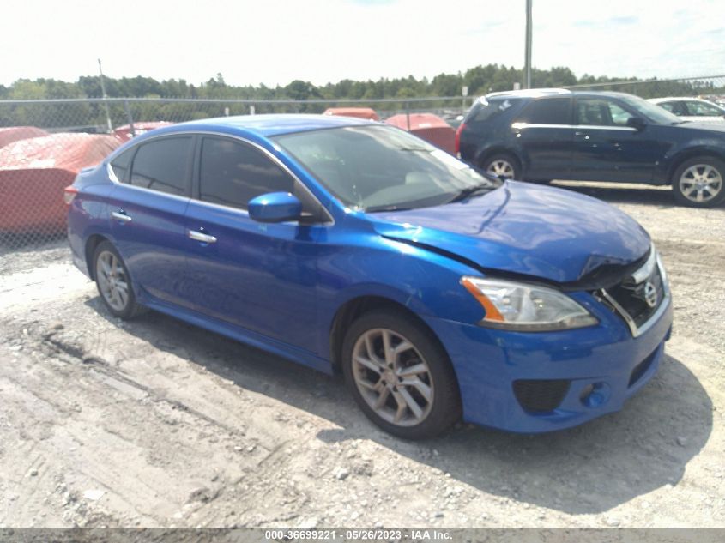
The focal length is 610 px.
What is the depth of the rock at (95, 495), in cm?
310.0
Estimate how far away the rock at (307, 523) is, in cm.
277.0
